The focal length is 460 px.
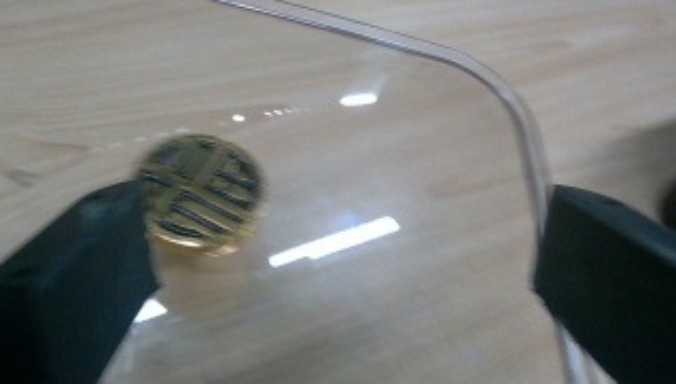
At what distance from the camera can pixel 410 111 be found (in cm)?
19.7

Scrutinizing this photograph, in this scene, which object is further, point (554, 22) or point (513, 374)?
point (554, 22)

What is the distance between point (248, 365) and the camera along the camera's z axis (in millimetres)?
124

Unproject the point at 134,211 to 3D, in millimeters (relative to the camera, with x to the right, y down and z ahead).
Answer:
(-38, 4, 82)

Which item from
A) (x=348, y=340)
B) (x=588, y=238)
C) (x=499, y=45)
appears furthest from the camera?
(x=499, y=45)

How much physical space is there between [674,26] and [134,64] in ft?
1.074

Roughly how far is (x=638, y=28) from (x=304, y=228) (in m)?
0.265

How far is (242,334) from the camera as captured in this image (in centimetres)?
12.8

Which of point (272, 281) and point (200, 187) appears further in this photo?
point (272, 281)

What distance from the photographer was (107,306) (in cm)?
7.3

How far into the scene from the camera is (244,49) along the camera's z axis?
0.191m

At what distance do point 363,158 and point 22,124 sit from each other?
0.390 ft

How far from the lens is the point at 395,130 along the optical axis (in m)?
0.189

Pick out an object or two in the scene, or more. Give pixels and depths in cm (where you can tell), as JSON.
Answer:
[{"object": "small round gold coin", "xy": [202, 192], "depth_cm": 11.0}, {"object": "clear plastic lid", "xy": [443, 54]}]

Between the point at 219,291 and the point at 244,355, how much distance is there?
0.77 inches

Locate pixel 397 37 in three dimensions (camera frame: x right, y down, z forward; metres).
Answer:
(0.028, -0.075, 0.225)

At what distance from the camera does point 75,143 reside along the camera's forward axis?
0.478ft

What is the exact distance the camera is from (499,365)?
0.474 ft
